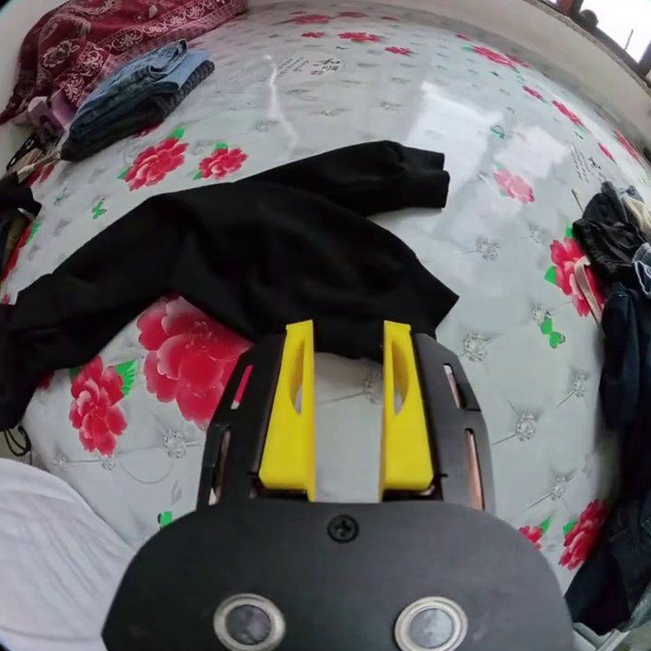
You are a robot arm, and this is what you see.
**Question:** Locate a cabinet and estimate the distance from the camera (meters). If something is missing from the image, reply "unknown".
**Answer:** unknown

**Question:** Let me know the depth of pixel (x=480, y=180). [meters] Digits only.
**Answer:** 0.368

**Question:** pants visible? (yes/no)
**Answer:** yes

